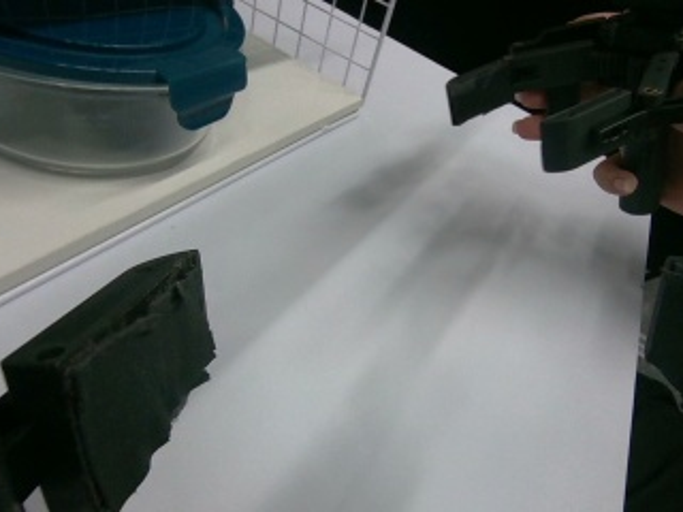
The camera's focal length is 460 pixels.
Along the viewing direction, how far away is the spot at 485,344 in centimeters? -> 25.3 centimetres
Find the depth of the spot at 671,52. Give it in centimeters. -> 20.2 centimetres
Tell me how far it is between the spot at 474,446 and the spot at 485,344. Give it in centimeters. -> 6.2 centimetres
Compare the depth of the spot at 304,286 and the spot at 474,446. Which is farther? -> the spot at 304,286
how far away is the spot at 159,65 from the camera in this shot
Give it in centimeters. -> 21.1 centimetres
From the camera, how far is the spot at 182,107 in centimeters? -> 21.5 centimetres
